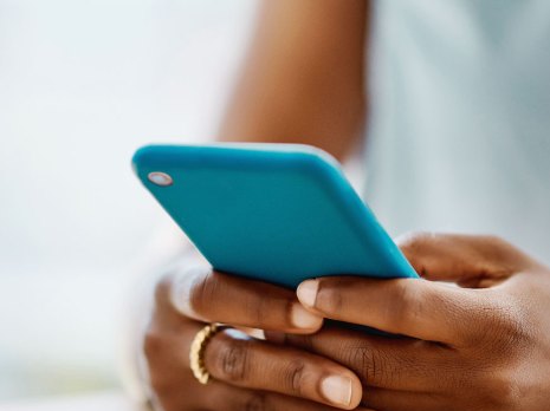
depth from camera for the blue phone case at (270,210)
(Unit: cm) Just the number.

37.2

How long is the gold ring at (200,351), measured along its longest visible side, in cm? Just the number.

2.1

